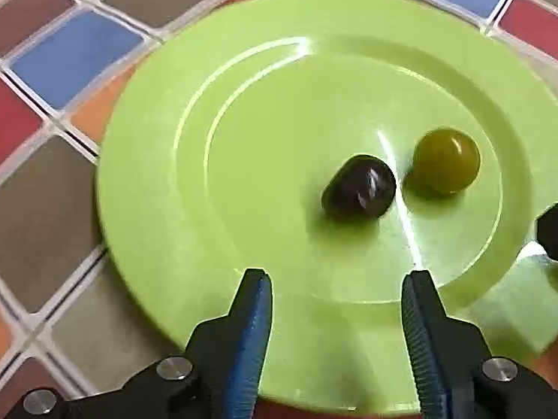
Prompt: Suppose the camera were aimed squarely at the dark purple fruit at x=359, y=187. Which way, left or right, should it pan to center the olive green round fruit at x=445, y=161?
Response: right

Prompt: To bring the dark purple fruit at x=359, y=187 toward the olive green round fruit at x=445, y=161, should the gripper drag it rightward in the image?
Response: yes

